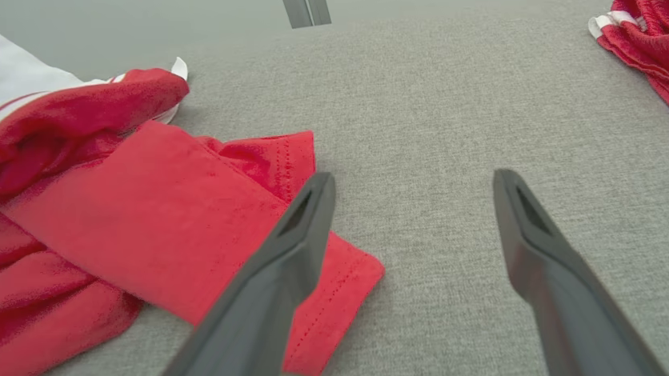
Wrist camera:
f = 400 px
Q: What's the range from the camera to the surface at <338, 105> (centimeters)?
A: 27.8
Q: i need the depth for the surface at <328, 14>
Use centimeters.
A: 70.7
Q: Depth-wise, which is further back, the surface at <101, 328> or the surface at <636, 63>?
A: surface at <636, 63>
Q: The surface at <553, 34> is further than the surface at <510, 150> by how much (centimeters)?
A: 8.2
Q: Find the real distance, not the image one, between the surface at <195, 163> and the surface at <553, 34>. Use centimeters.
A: 28.9
